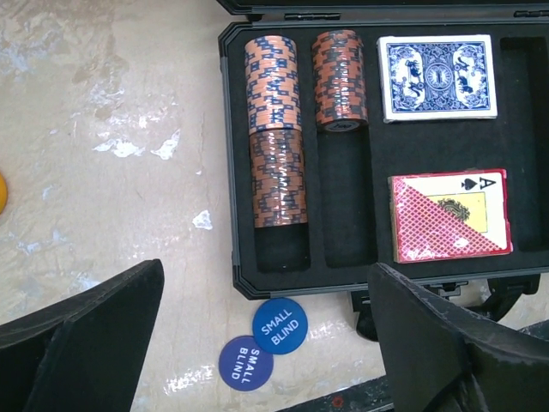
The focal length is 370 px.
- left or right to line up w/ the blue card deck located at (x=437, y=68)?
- From what I can see, right.
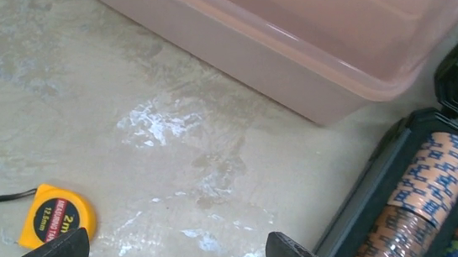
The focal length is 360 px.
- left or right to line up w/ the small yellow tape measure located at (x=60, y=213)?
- From what I can see, left.
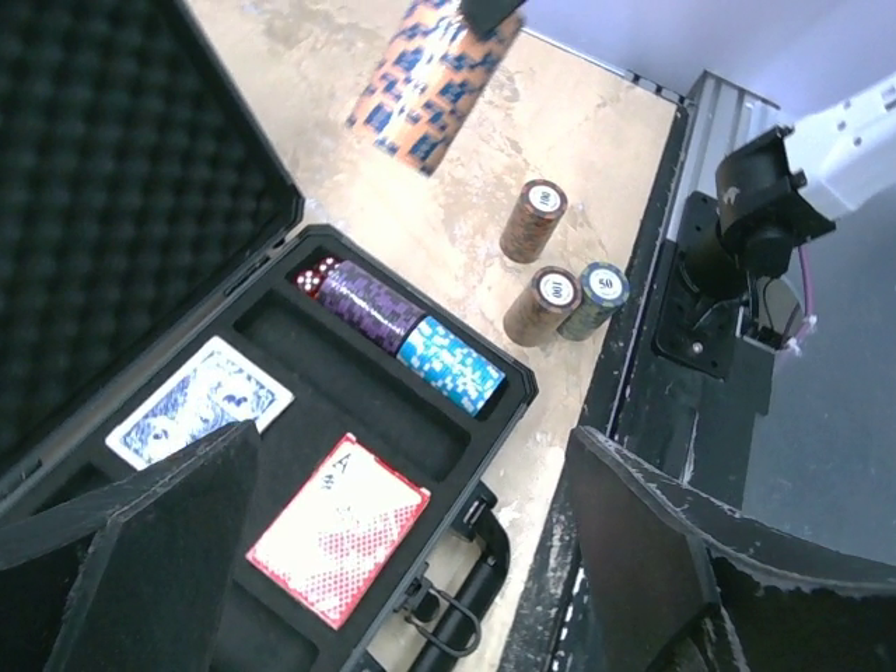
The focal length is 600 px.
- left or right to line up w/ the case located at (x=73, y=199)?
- From what I can see, left.
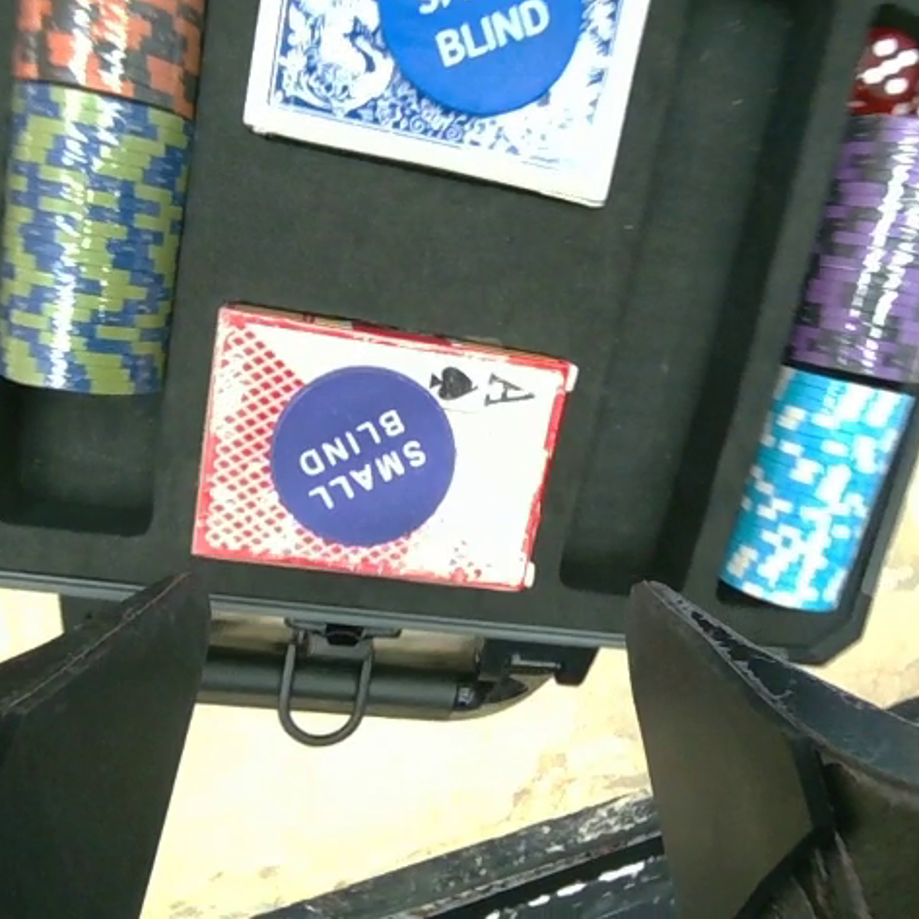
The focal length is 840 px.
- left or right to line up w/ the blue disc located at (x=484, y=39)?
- From what I can see, right.
